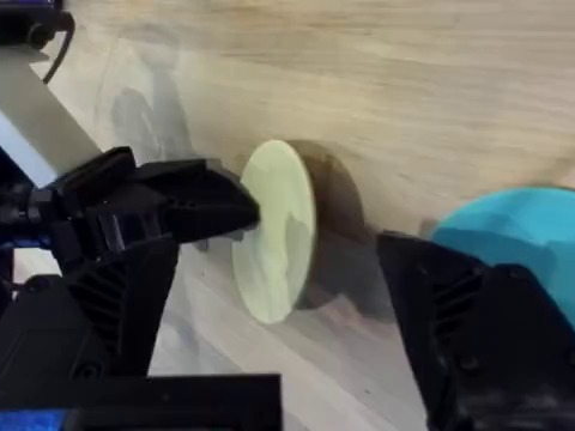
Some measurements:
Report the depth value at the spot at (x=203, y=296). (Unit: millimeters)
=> It's roughly 369 millimeters from the lens.
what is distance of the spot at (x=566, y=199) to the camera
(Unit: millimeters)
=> Its depth is about 183 millimeters.
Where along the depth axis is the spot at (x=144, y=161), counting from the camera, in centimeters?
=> Depth: 41.7 centimeters.
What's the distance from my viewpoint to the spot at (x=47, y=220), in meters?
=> Approximately 0.271 meters.
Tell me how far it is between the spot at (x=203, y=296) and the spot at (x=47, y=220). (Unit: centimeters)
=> About 14.2 centimeters, straight-line.
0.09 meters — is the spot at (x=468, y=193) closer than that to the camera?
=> No
